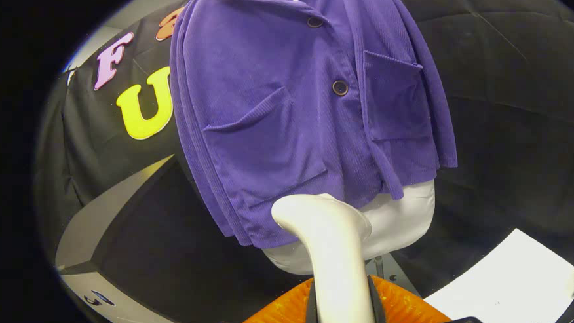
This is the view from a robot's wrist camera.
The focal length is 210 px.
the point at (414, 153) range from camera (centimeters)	29.3
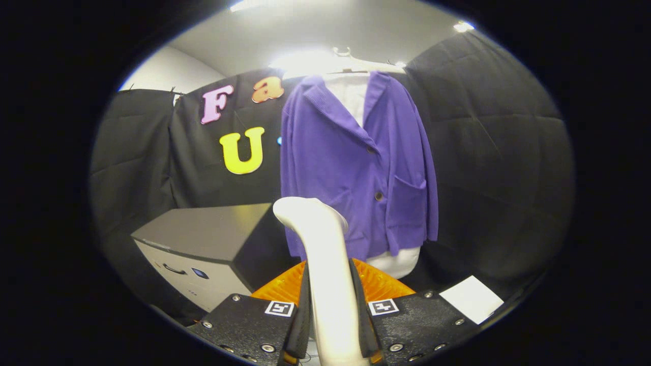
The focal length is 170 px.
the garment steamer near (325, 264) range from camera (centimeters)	11.1
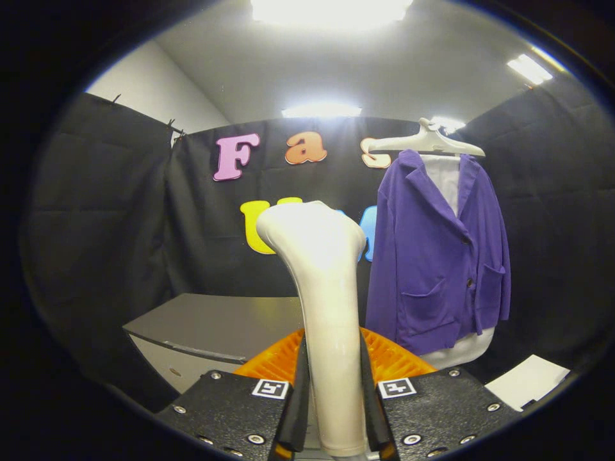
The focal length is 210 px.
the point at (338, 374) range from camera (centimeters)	8.1
